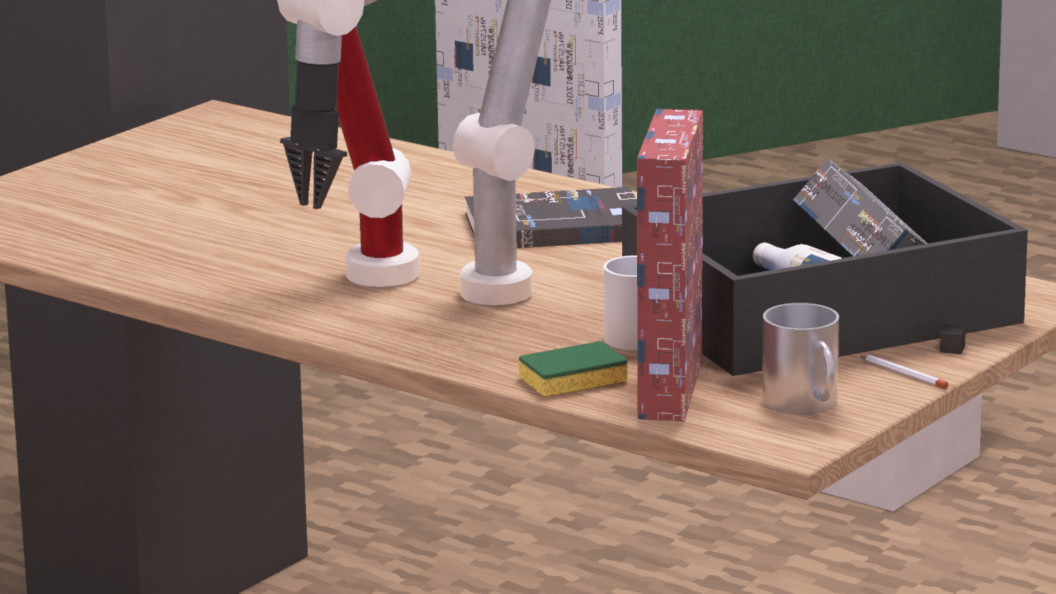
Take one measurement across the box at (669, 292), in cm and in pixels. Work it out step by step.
Physical size ≈ 35.8 cm
Endpoints: (669, 110), (669, 420)
Size in pixels = 420 − 110 = 310 px
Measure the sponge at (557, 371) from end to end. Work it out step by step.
Physical size ≈ 12.4 cm
Endpoints: (521, 378), (625, 359)
Size in pixels = √((625 − 521)² + (378 − 359)²) = 106 px
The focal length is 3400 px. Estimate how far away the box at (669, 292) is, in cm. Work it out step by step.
Depth = focal length × physical size / size in pixels = 3400 × 35.8 / 310 = 392.6 cm
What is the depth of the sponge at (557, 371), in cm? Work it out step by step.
Depth = focal length × physical size / size in pixels = 3400 × 12.4 / 106 = 397.7 cm
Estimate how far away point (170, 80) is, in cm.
507.6
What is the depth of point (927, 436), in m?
5.764
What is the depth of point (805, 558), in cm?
555.1
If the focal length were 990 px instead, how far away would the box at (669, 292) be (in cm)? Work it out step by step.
Depth = focal length × physical size / size in pixels = 990 × 35.8 / 310 = 114.3 cm
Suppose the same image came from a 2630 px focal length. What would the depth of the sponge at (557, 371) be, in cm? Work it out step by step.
Depth = focal length × physical size / size in pixels = 2630 × 12.4 / 106 = 307.7 cm
